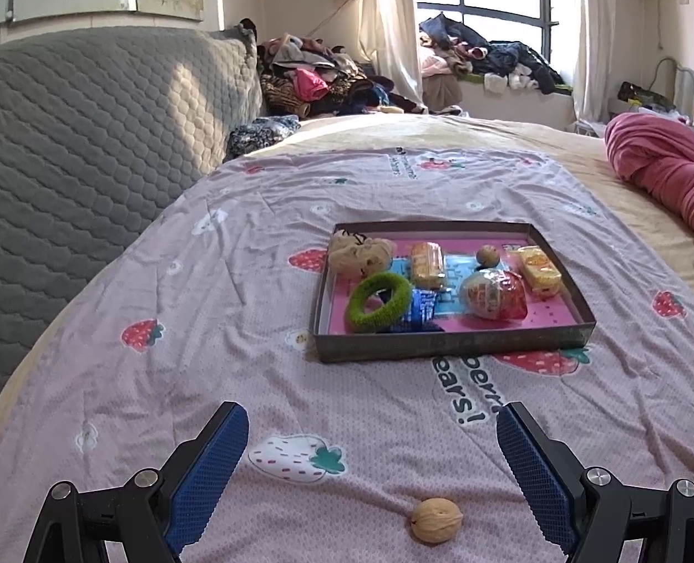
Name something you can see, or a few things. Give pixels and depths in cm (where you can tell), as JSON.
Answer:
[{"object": "tray", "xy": [454, 345], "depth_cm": 31.9}, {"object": "bedsheet", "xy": [215, 320], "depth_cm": 39.2}, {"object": "walnut", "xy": [435, 521], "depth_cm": 17.8}, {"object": "headboard", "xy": [49, 154]}]

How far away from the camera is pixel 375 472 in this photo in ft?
0.753

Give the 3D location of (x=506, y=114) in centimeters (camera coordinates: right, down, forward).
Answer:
(130.0, -145.1, 242.7)

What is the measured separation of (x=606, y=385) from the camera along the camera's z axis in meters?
0.256

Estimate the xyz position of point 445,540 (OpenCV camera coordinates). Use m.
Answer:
(0.064, 0.175, 0.176)

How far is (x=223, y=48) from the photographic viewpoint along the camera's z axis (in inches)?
46.86

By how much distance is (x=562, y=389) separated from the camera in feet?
0.870

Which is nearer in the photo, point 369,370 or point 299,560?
point 299,560

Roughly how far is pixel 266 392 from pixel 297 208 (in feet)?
1.293

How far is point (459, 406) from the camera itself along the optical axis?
0.275 metres

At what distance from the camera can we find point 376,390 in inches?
11.87

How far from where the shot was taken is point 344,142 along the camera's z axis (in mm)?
1096

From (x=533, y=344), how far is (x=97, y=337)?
53.8 cm

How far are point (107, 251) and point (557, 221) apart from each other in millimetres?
884

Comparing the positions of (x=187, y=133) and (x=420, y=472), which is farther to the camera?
(x=187, y=133)

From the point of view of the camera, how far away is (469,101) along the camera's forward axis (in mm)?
2419

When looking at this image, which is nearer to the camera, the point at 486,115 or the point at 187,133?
the point at 187,133

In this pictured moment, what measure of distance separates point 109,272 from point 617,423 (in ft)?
2.422
